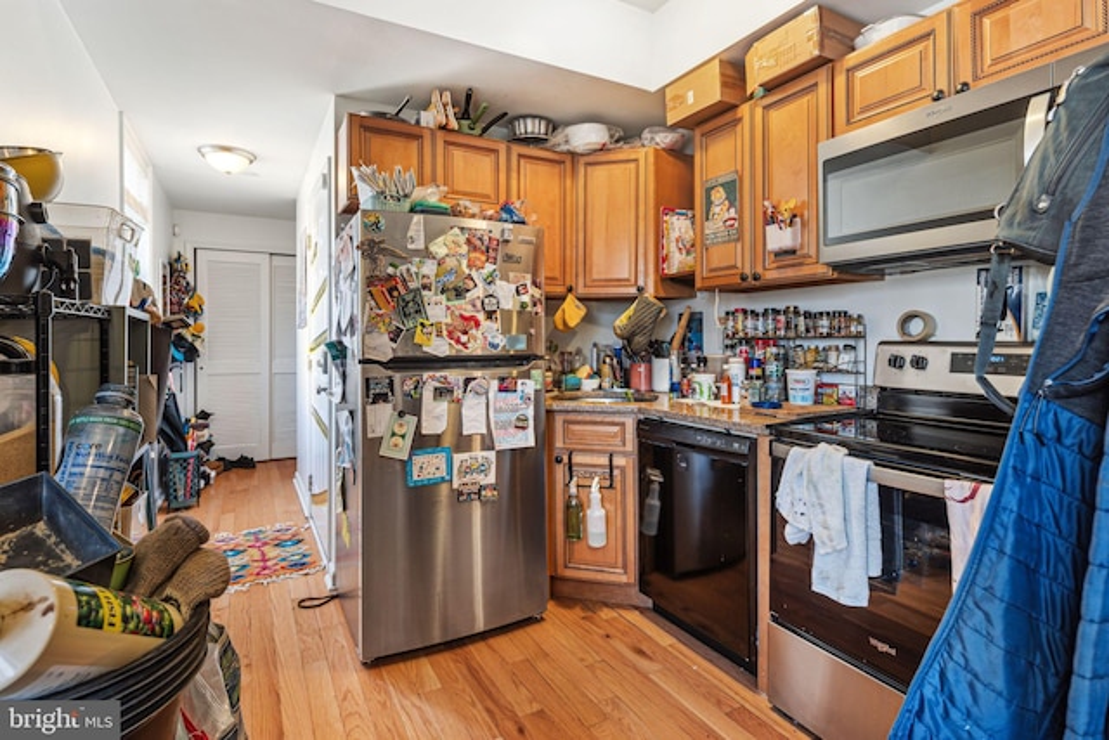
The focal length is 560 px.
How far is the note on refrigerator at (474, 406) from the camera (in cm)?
223.2
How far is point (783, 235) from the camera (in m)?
2.184
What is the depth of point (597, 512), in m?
2.506
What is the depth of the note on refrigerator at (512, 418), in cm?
232.1
